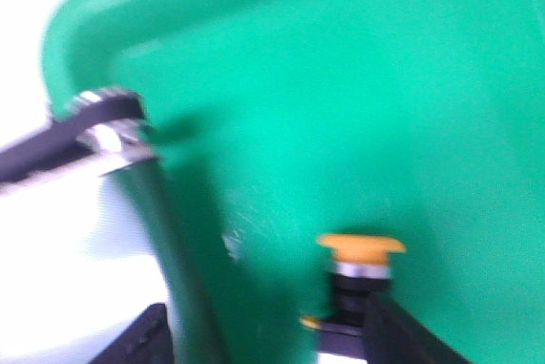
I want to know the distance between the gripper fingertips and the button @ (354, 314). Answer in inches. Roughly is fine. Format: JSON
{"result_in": 4}
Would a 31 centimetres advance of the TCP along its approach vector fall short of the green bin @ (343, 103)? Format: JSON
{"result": false}
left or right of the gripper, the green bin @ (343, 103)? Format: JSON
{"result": "right"}
